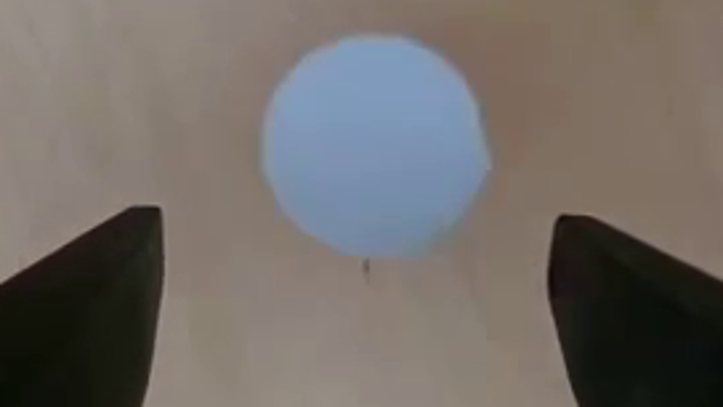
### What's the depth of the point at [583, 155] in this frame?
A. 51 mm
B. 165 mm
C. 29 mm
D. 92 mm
B. 165 mm

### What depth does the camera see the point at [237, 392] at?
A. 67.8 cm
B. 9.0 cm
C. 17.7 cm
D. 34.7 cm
C. 17.7 cm

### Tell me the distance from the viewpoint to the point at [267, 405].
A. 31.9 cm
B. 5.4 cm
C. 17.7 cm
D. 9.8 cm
C. 17.7 cm

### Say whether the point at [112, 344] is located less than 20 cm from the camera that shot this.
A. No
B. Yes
B. Yes

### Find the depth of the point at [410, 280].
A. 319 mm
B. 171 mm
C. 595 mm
B. 171 mm

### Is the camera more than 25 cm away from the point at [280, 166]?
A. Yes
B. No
B. No

